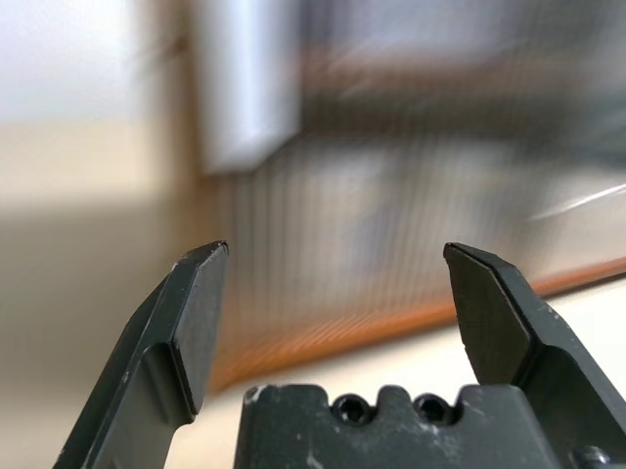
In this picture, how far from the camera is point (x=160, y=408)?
7.0 cm
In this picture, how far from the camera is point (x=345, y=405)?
6.3 cm
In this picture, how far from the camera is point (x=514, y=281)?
8.3 cm
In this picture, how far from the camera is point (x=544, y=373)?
7.1 cm
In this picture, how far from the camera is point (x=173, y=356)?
6.9 cm
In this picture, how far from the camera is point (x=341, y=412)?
6.2 cm
